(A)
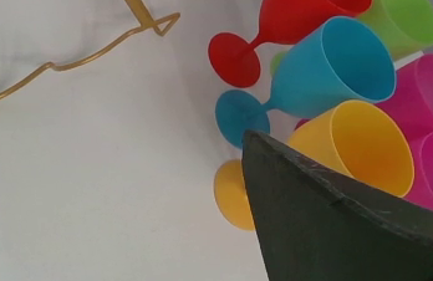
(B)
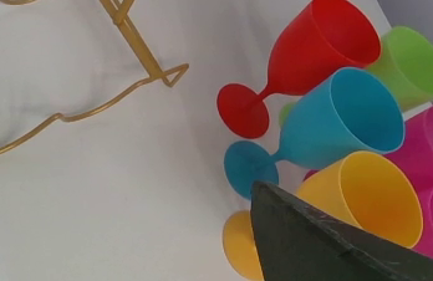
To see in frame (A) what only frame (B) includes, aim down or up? up
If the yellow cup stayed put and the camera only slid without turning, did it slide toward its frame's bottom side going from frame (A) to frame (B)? no
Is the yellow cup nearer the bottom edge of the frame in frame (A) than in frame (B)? no
